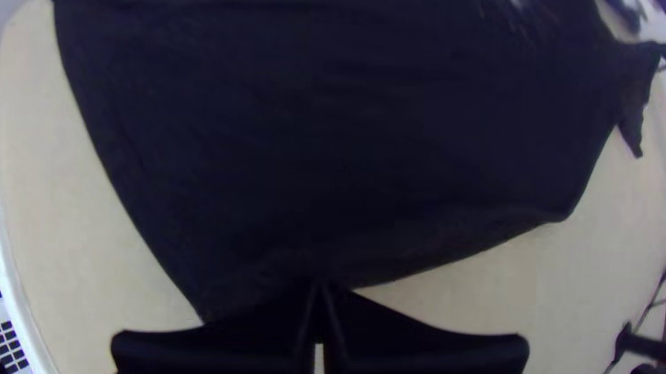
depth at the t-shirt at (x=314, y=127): 201 millimeters
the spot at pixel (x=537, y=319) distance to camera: 207 millimeters
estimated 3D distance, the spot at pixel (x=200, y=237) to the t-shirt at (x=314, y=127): 104 millimeters
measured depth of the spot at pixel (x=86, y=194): 168 millimeters
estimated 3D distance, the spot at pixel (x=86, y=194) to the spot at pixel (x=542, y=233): 371 millimeters
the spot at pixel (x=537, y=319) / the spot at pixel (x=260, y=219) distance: 251 millimeters
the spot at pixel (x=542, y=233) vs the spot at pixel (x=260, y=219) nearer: The spot at pixel (x=260, y=219)
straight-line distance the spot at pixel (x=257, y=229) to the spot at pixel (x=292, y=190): 34 millimeters
